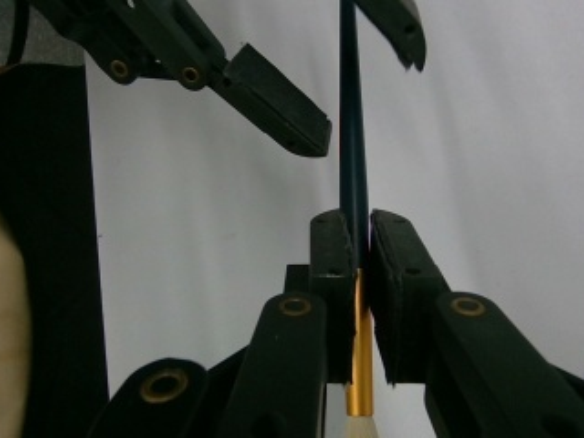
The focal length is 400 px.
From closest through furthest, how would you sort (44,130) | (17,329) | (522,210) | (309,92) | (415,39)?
(415,39), (522,210), (309,92), (17,329), (44,130)

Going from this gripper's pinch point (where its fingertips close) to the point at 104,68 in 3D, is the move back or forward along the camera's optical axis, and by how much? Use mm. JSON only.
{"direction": "forward", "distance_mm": 22}

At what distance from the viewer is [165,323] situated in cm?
20.3

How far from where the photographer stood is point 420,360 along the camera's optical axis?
74 mm

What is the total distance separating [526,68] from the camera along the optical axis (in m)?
0.200

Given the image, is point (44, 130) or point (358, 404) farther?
point (44, 130)

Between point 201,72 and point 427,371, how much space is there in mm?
105

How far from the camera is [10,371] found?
27.6 centimetres

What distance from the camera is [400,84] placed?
0.687 feet

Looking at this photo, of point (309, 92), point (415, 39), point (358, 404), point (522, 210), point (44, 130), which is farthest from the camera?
point (44, 130)

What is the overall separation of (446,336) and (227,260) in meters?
0.154

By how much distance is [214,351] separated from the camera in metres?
0.196

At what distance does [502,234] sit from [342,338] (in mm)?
145

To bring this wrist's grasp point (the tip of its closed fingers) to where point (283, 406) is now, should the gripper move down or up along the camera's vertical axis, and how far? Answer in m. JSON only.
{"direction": "down", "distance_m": 0.016}

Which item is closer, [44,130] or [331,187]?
[331,187]

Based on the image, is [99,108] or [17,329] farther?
[17,329]

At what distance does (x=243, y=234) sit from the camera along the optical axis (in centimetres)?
20.6

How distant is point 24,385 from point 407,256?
1.007ft

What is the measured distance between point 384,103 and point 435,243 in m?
0.079

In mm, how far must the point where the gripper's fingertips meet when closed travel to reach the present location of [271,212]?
99

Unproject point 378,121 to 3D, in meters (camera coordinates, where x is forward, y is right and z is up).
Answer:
(0.207, 0.046, 0.052)

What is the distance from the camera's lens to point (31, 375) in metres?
0.294

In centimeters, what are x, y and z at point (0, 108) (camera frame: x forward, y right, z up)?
(35.6, -24.7, 9.4)

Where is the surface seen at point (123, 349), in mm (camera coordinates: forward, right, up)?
(205, -84, -65)

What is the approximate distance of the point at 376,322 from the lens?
8.6cm

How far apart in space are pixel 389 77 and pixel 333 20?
0.159 feet

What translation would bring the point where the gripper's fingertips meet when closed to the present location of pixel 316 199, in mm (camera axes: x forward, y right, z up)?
(92, -5, 16)
